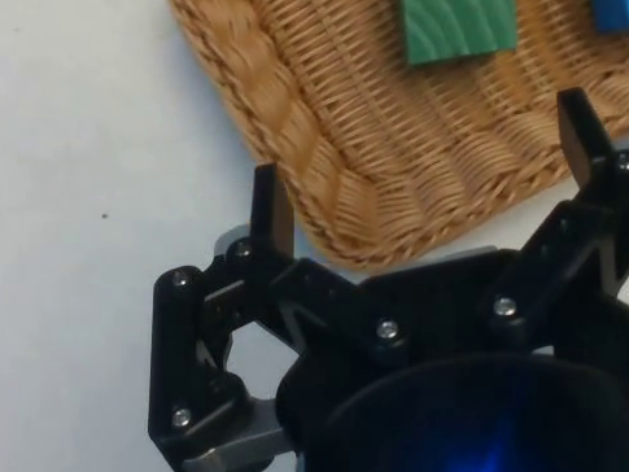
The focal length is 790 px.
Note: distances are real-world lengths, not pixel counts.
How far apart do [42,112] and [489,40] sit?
25.4 centimetres

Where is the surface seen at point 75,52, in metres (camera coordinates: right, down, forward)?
(-0.135, -0.104, 0.447)

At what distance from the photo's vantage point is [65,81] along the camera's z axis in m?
0.45

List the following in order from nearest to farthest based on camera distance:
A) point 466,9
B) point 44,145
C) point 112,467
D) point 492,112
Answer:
1. point 466,9
2. point 492,112
3. point 44,145
4. point 112,467

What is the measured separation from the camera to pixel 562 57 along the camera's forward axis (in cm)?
41.9

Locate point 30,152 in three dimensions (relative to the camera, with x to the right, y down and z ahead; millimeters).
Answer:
(-166, -49, 460)

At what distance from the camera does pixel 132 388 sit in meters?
0.48

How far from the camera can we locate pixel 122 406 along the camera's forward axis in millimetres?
486

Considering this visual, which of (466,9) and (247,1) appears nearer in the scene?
(466,9)

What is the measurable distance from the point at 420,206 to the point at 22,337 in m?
0.26

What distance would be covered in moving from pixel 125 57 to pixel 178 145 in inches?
2.23

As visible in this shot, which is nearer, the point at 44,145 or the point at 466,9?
the point at 466,9

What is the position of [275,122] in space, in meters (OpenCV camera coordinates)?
(-0.020, -0.057, 0.396)

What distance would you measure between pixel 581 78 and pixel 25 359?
0.36m

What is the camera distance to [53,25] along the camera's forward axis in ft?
1.46

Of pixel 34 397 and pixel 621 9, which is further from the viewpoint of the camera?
pixel 34 397

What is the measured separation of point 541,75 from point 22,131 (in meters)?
0.29

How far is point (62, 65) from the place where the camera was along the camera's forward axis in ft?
1.47

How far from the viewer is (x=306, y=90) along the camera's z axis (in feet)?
1.40

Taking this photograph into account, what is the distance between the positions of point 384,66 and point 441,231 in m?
0.10

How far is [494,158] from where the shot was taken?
15.84 inches

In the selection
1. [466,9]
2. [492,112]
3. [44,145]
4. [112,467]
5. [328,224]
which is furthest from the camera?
[112,467]

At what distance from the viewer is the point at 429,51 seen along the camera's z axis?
0.37 m
